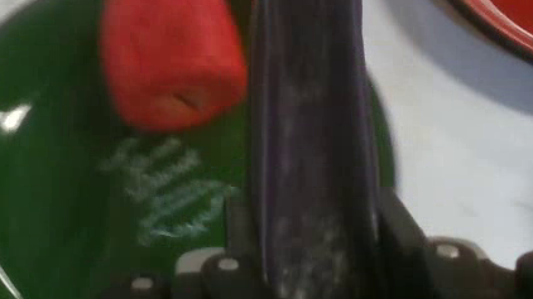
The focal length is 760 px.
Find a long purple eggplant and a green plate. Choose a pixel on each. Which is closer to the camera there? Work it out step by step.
Long purple eggplant: at (312, 175), depth ≈ 16.9 cm
Green plate: at (46, 201), depth ≈ 37.9 cm
Comparison: 16.9 < 37.9
Closer: long purple eggplant
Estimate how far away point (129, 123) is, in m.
0.373
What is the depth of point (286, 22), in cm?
17.9
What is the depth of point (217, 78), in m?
0.349
